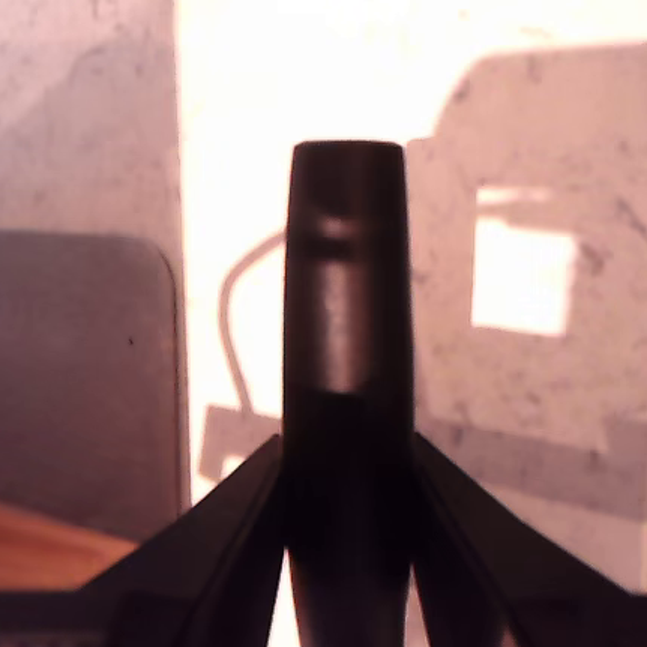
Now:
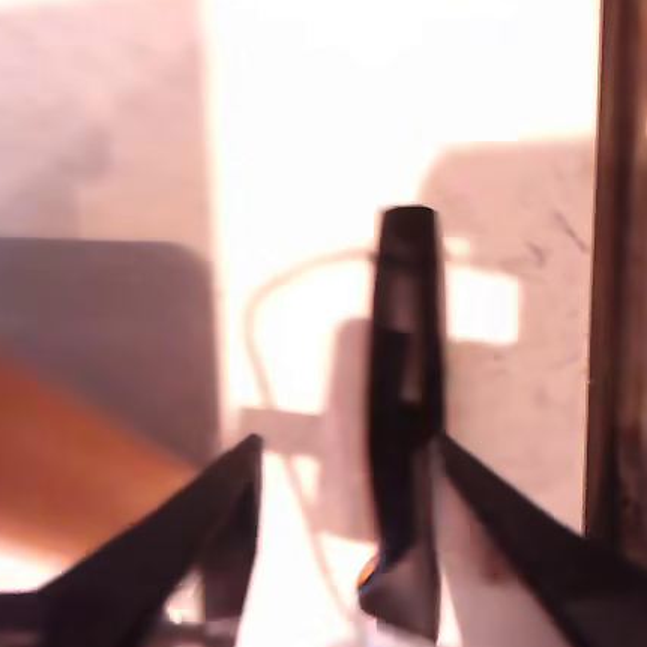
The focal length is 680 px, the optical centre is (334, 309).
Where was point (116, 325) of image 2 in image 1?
[70, 333]
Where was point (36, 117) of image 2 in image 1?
out of view
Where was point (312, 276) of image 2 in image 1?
hidden
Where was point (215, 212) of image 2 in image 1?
[180, 199]
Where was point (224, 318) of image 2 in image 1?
[187, 332]
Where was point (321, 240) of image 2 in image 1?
hidden
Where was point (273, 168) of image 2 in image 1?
[248, 145]
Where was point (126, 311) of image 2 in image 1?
[81, 317]
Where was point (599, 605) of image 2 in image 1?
on the gripper
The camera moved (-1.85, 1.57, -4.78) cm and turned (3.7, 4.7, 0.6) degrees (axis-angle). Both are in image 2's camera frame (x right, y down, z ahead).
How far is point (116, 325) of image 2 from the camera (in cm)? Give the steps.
Match in image 1: (70, 333)
Lens distortion: small
Corrected for the turn = (70, 333) rotated by (-3.7, -4.7, -0.6) degrees = (3, 382)
Shift in x = 3 − 116 = -113 px
Pixels from centre = 3 − 334 = -331 px
Depth = (focal length × move right − pixels from centre × move ahead) ÷ shift = (680 × (-1.85) − (-331) × (-4.78)) ÷ (-113) = (-1258 − 1582.18) ÷ (-113) = -2840.18 ÷ (-113) = 25.1 cm
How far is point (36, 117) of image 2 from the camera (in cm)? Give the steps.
Match in image 1: out of view, so can't triangulate
Depth by eye ≈ 28.3 cm
